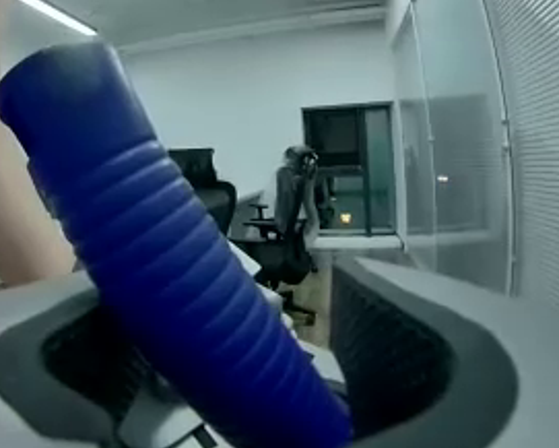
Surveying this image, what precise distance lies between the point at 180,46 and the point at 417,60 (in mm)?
3435

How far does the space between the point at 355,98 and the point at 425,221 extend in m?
1.90

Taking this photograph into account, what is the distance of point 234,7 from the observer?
3585mm

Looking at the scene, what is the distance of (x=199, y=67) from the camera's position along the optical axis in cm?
403.8

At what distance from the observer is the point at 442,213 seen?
2.39 m

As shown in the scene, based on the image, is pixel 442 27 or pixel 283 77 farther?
pixel 283 77

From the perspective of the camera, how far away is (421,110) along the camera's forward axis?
262.1 cm

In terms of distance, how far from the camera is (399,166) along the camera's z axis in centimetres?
397.0

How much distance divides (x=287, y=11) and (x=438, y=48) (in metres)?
2.49

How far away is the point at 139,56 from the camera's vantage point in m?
4.13

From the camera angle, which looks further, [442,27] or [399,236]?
[399,236]

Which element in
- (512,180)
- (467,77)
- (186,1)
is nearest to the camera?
(512,180)

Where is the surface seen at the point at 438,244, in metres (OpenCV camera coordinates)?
(1.289, 0.223, 2.545)

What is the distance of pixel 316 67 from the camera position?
379.2cm

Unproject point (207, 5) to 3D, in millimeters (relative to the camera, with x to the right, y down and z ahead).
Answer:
(-1032, -3115, 3639)

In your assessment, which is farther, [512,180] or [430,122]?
[430,122]

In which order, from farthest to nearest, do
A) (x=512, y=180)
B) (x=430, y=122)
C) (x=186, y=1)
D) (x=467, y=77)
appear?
(x=186, y=1), (x=430, y=122), (x=467, y=77), (x=512, y=180)

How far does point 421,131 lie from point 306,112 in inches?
70.47

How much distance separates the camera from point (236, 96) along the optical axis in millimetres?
4074

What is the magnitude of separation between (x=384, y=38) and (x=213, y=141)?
2.81 meters

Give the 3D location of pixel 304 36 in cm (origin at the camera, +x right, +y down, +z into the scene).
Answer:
(39.7, -250.1, 369.0)

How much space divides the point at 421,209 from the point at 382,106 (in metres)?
1.67

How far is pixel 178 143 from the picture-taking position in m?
4.38
